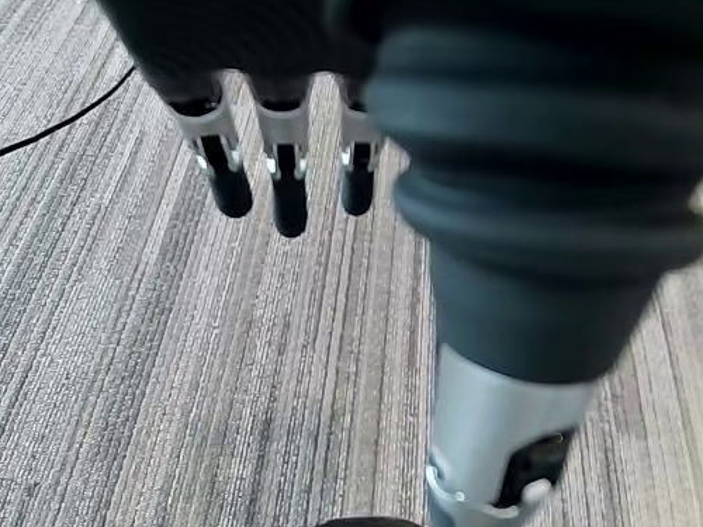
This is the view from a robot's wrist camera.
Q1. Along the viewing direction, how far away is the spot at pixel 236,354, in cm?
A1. 40.6 cm.

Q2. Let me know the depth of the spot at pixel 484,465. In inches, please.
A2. 2.9 in.

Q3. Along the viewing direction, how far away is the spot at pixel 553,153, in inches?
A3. 1.8 in.

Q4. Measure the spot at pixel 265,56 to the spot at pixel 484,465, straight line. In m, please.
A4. 0.080 m.

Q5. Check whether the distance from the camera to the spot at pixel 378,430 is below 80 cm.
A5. Yes.

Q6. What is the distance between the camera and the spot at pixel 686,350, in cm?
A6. 49.1 cm.

